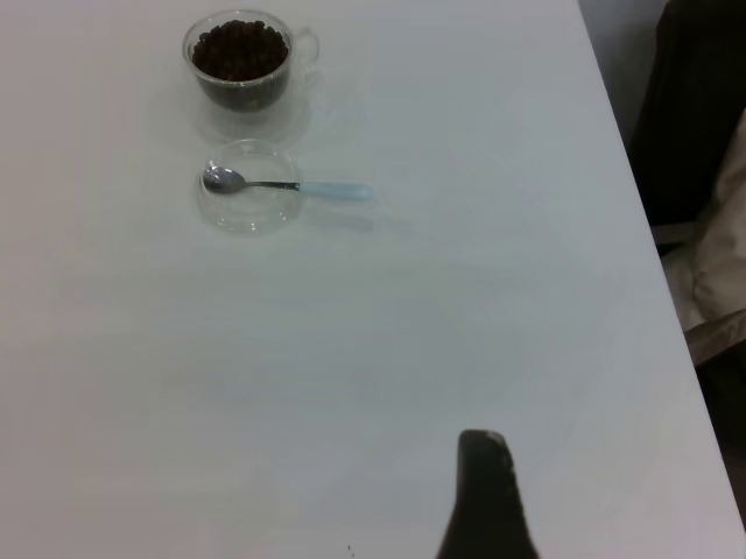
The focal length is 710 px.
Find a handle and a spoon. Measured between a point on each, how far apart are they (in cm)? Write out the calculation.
Handle: at (345, 191), depth: about 57.4 cm
Spoon: at (218, 179), depth: about 57.3 cm
Gap across the image: about 10.3 cm
Depth gap = 57.4 - 57.3 = 0.1 cm
Total distance = sqrt(gap across the image^2 + depth gap^2) = sqrt(10.3^2 + 0.1^2) = 10.3 cm
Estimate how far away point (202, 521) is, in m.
0.44
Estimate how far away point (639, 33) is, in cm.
94.9
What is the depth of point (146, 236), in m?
0.55
